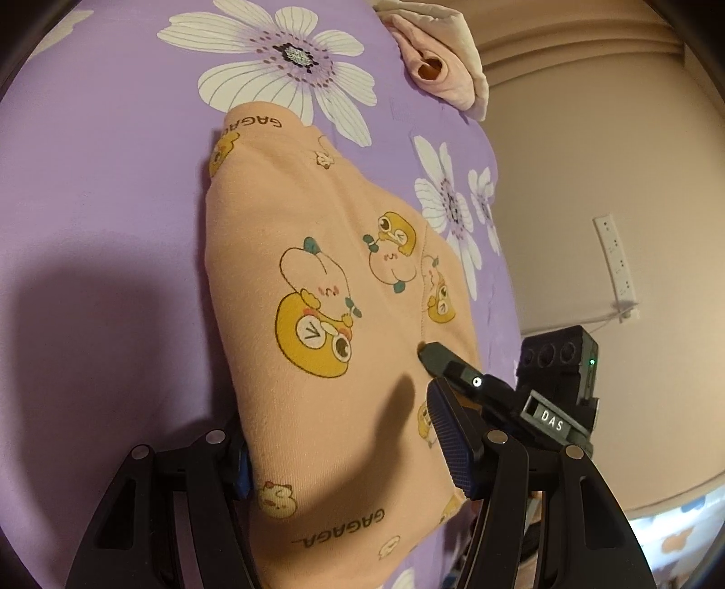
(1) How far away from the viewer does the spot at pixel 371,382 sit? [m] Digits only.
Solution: 0.110
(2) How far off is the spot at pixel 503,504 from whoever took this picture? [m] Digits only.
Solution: 0.049
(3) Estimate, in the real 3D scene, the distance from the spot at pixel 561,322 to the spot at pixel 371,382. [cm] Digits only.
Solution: 108.9
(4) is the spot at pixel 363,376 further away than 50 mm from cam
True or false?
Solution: True.
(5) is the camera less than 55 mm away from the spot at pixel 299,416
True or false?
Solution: False.
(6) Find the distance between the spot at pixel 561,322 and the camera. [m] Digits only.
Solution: 0.881
